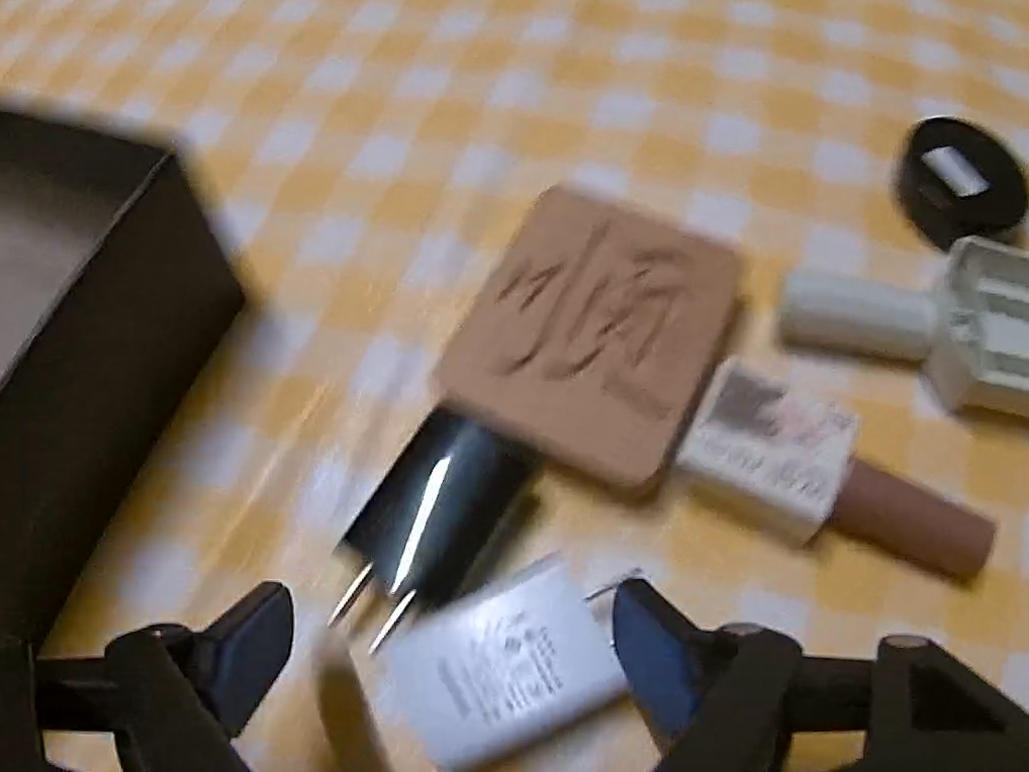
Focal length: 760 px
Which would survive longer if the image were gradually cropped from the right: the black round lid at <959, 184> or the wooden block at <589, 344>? The wooden block
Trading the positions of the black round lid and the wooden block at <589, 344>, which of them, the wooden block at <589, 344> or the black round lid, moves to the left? The black round lid
